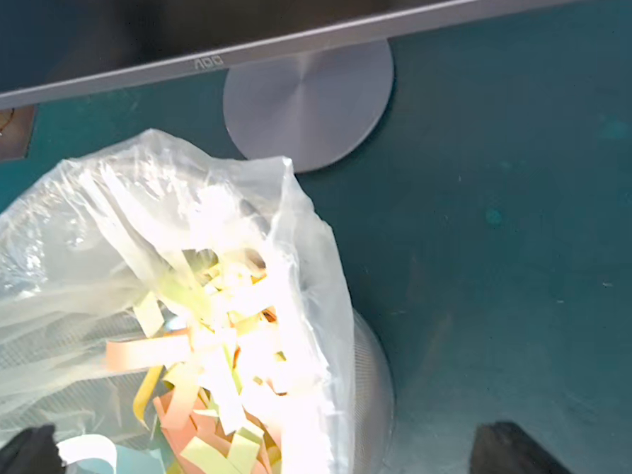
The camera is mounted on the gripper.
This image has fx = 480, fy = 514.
the spot at pixel <13, 117> depth: 680 millimetres
measured depth of the spot at pixel <153, 228>: 258 millimetres
the spot at pixel <307, 37> vs the spot at pixel <628, 196> closest: the spot at pixel <307, 37>
the spot at pixel <629, 380> compared to the spot at pixel <558, 97>, nearer: the spot at pixel <629, 380>
camera depth of the spot at pixel <234, 3>: 282 millimetres
real distance the spot at pixel <558, 97> to the spot at pixel <153, 228>: 381 millimetres
estimated 3D distance, the spot at pixel <629, 380> to the spot at pixel <13, 117>: 805 millimetres
